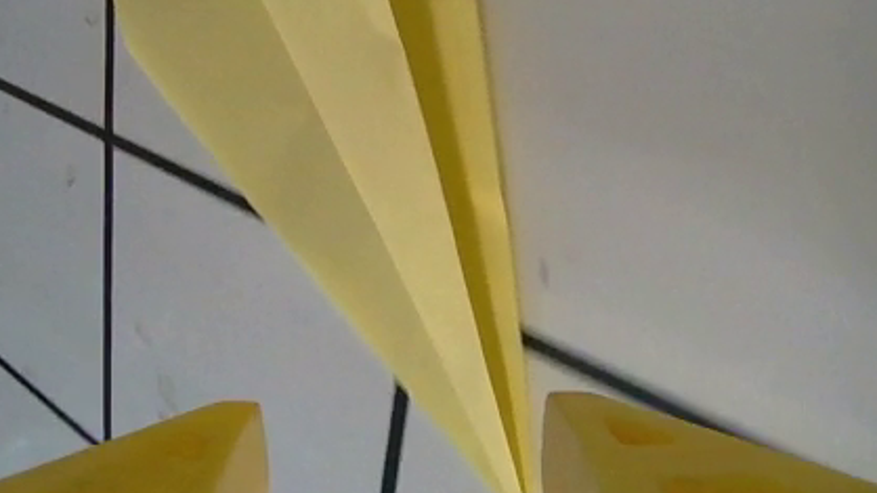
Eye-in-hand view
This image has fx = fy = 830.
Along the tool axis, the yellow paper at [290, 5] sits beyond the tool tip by 0.09 m.
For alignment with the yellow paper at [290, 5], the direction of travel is left.
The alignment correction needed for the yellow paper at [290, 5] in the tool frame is 0.02 m to the left and 0.02 m up.
